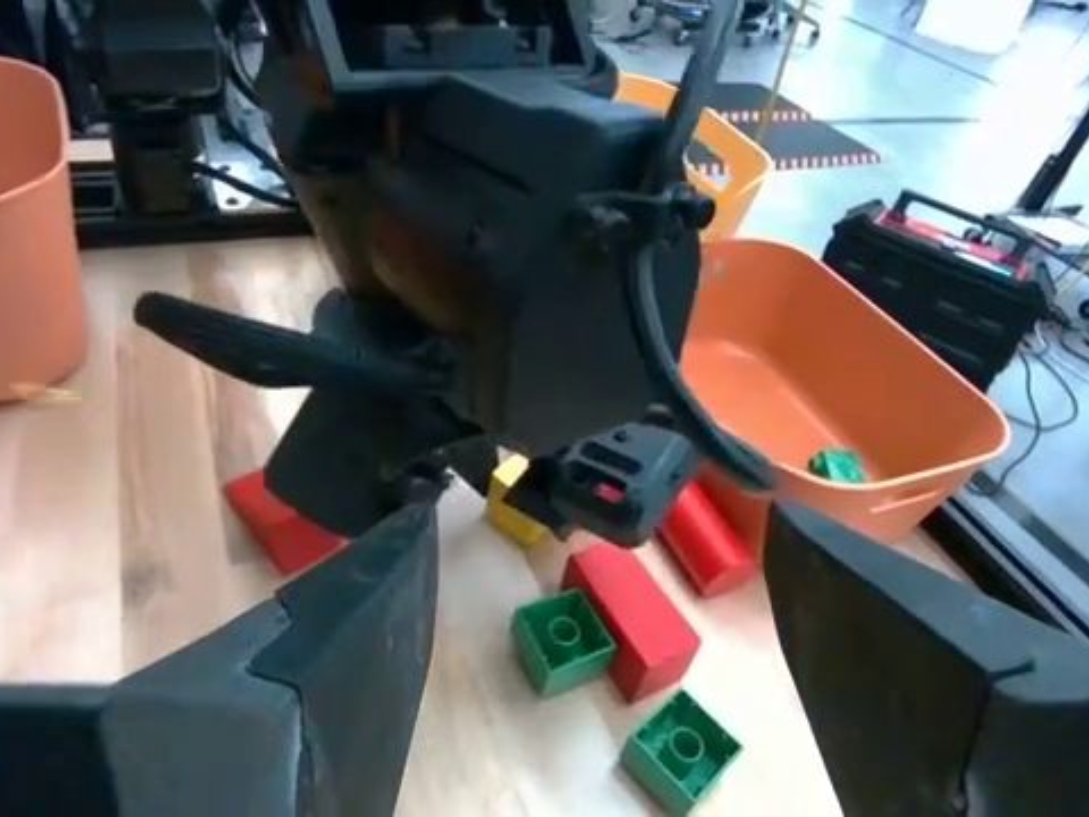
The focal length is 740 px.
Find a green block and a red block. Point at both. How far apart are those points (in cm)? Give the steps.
Green block: pixel (559, 634), depth ≈ 31.2 cm
Red block: pixel (656, 636), depth ≈ 29.9 cm
Gap across the image ≈ 3.9 cm
Depth gap = 31.2 − 29.9 = 1.3 cm
Distance = √(gap across the image² + depth gap²) = √(3.9² + 1.3²) = 4.1 cm
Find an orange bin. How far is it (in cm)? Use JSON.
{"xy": [813, 375], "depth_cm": 46.9}
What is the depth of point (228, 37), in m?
0.452
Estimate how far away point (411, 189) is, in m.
0.173
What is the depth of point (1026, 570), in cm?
37.4
